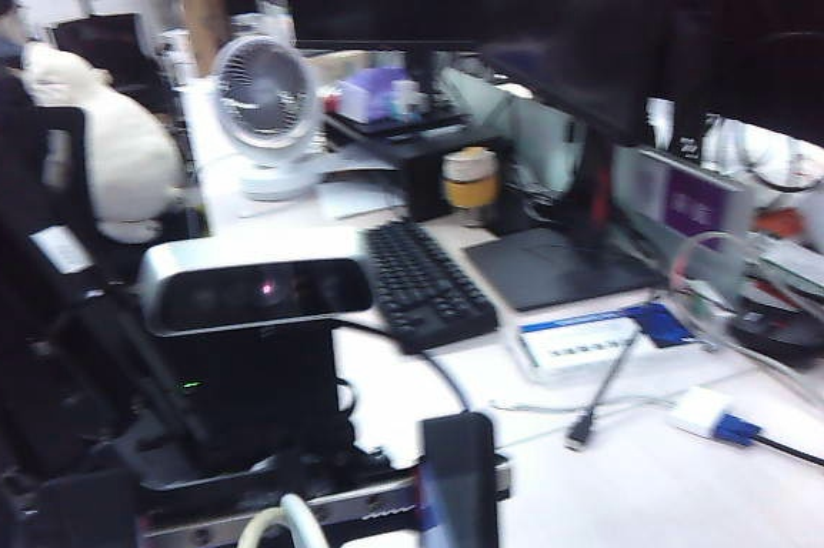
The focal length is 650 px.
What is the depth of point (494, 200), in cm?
113.3
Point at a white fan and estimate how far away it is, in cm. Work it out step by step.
Location: (269, 110)
Opposite edges: (222, 124), (319, 107)
Apparent size = sqrt((319 - 222)^2 + (124 - 107)^2) = 98 px
Physical size: about 19.8 cm
Depth = focal length * physical size / apparent size = 650 * 19.8 / 98 = 131.3 cm
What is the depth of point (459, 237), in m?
1.098
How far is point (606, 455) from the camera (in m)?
0.631
